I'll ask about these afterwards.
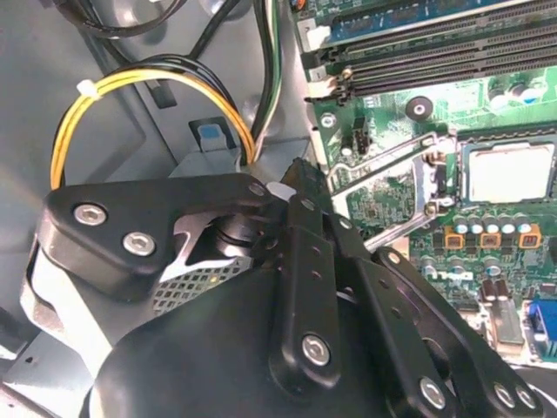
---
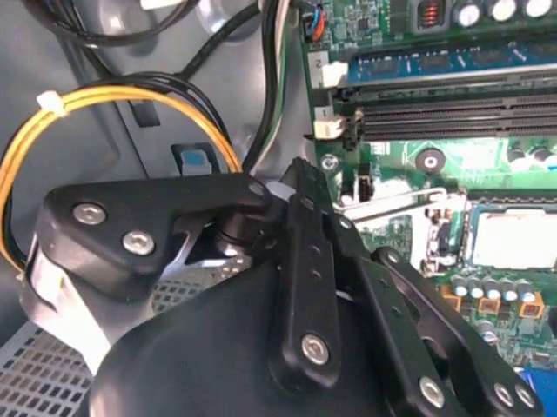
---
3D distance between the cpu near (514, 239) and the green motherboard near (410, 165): 0.056 m
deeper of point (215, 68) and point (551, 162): point (215, 68)
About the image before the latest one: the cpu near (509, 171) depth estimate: 0.159 m
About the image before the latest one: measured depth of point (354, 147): 0.173 m
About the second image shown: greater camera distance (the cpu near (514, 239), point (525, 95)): the cpu near (514, 239)
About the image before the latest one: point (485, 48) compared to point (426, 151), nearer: point (485, 48)
